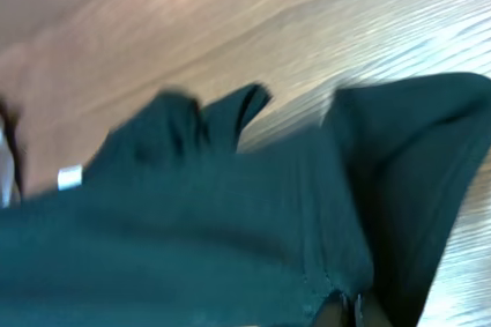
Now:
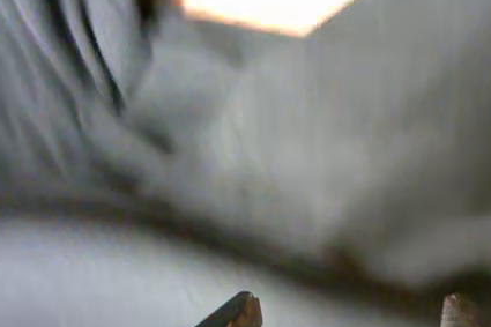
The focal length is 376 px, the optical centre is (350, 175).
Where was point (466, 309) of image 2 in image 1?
on the gripper
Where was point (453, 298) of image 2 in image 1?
on the gripper
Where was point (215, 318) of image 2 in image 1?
on the gripper
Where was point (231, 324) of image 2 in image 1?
on the gripper
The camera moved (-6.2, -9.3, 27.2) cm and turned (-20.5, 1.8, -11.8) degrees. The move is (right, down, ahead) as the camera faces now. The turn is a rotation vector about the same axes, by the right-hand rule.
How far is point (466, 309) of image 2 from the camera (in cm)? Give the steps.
Same point in image 1: it moves with the camera, so can't triangulate
Depth ≈ 8.1 cm
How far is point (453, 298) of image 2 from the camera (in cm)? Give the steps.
Same point in image 1: it moves with the camera, so can't triangulate
Depth ≈ 8.9 cm
